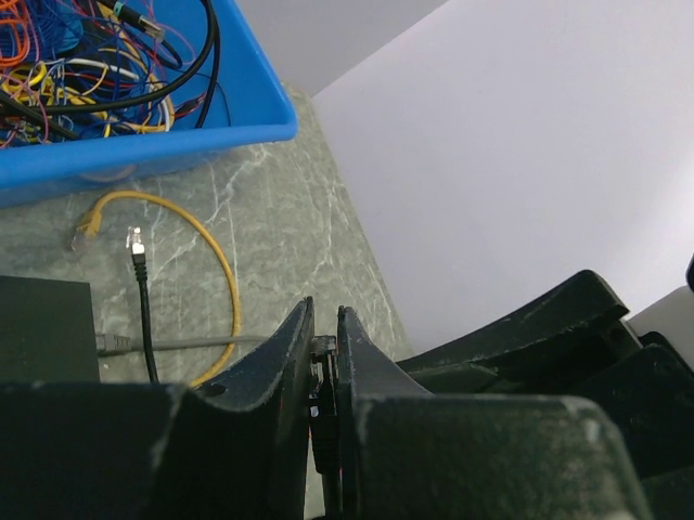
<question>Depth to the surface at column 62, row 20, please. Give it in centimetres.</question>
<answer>It's 32.2 centimetres away.</answer>
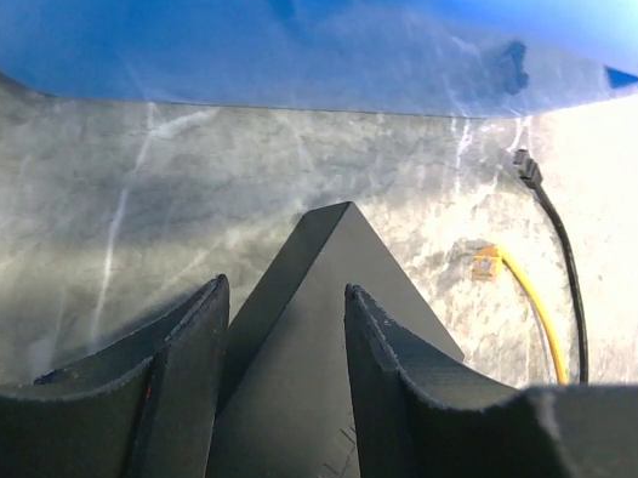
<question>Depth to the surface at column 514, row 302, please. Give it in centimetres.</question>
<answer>It's 32.5 centimetres away.</answer>
